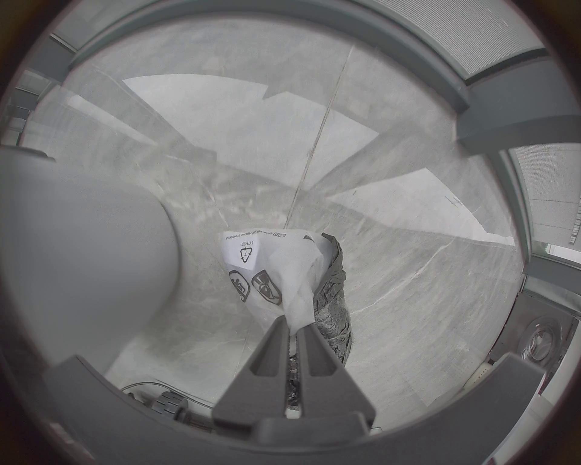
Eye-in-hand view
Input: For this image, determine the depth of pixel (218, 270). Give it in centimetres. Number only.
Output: 18.7
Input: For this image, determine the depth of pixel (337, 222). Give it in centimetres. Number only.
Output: 19.0
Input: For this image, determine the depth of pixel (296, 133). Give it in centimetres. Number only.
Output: 17.1
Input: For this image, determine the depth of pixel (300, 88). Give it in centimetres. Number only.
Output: 16.2
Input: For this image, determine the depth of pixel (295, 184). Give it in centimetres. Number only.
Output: 18.0
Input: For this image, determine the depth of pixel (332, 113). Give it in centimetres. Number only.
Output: 17.0
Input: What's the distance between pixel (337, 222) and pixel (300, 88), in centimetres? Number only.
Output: 18.5
